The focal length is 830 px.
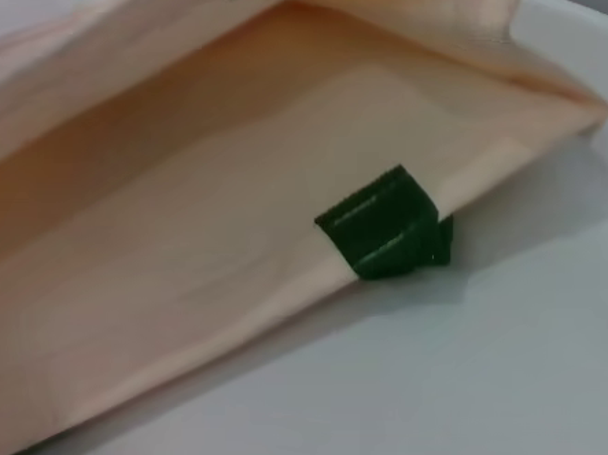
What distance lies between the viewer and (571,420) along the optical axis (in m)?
0.279

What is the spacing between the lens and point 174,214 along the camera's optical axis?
1.107ft

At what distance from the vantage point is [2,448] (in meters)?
0.290

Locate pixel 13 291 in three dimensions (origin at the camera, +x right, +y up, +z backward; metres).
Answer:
(-0.111, -0.024, -0.328)

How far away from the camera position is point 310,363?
314 millimetres

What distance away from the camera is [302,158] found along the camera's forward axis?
1.124 ft

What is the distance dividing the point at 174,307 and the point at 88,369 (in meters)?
0.037

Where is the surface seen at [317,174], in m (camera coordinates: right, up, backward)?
(0.006, 0.022, -0.337)

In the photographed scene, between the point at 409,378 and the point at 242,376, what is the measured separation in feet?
0.203

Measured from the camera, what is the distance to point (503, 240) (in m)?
0.338

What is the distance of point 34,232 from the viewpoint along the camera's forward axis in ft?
1.125

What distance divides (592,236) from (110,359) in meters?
0.192

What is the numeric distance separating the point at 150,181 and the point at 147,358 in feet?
0.264

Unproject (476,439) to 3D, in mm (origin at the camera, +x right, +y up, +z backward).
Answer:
(58, -72, -280)

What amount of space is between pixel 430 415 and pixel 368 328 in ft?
0.148

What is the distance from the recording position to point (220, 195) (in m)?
0.340

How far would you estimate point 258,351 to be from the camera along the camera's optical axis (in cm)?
31.5

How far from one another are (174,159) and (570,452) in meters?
0.192
